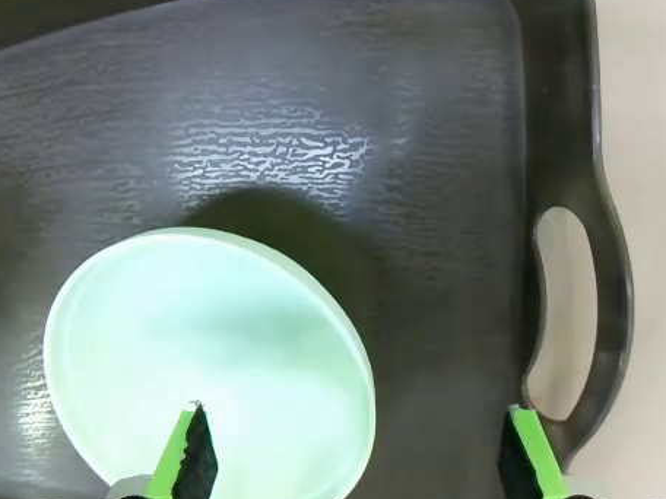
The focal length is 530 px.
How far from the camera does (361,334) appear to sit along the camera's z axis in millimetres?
206

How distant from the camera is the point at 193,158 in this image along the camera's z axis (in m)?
0.192

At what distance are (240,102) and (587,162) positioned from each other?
0.396 ft

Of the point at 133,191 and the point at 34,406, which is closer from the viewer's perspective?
the point at 133,191

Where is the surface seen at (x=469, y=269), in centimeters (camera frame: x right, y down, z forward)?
(5.1, 0.7, 19.4)

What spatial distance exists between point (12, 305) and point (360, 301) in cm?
16.5

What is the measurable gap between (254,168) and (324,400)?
0.086 meters

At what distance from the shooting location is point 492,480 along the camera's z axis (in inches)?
8.73

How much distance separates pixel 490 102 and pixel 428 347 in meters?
0.097

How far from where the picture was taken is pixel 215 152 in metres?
0.191

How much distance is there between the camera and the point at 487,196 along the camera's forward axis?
7.31 inches

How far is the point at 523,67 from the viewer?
17.1 centimetres

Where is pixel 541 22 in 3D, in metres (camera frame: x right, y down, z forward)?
(0.069, -0.077, 0.159)

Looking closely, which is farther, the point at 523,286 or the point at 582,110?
the point at 523,286

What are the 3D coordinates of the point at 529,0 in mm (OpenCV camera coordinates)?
(66, -86, 159)

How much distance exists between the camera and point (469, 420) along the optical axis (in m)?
0.213

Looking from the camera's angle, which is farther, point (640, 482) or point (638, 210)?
point (640, 482)

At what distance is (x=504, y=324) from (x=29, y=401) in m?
0.234

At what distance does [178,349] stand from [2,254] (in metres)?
0.110

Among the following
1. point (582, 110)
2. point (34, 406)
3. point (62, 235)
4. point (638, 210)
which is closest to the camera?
point (582, 110)

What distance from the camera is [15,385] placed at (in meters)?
0.235

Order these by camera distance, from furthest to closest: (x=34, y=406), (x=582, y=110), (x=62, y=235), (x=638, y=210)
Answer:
(x=34, y=406)
(x=62, y=235)
(x=638, y=210)
(x=582, y=110)

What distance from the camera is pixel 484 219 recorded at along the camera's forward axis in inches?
7.41
